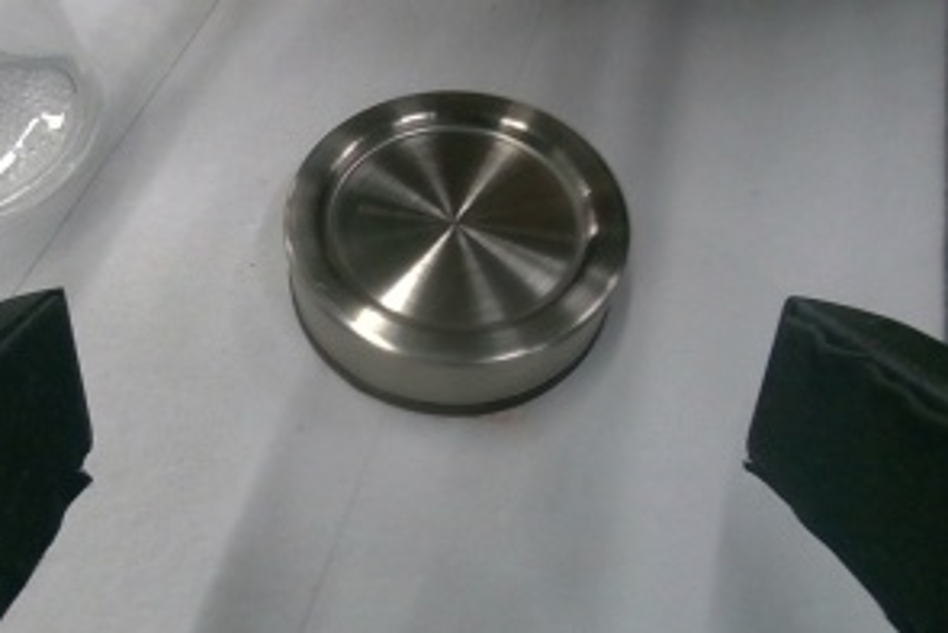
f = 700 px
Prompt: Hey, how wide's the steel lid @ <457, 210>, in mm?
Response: 69 millimeters

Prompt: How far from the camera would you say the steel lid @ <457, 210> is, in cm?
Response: 14.9 centimeters

